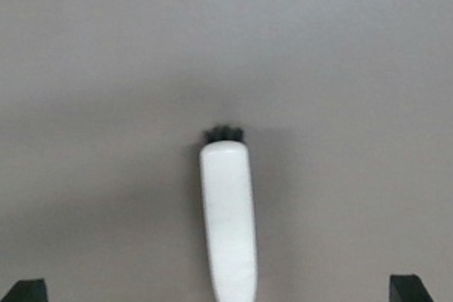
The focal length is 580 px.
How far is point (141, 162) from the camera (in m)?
0.52
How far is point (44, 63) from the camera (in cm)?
50.8
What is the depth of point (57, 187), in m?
0.52
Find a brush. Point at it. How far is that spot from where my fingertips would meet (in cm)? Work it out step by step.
Where the fingertips would meet: at (219, 286), depth ≈ 16.4 cm
Brush: at (226, 166), depth ≈ 47.2 cm
Ahead = object depth − fingertip depth = 47.2 − 16.4 = 30.8 cm
Right of the fingertips ≈ -1.5 cm
Down from the fingertips ≈ 1.4 cm
Total distance = √(ahead² + right² + down²) = √(30.8² + (-1.5)² + 1.4²) = 30.9 cm
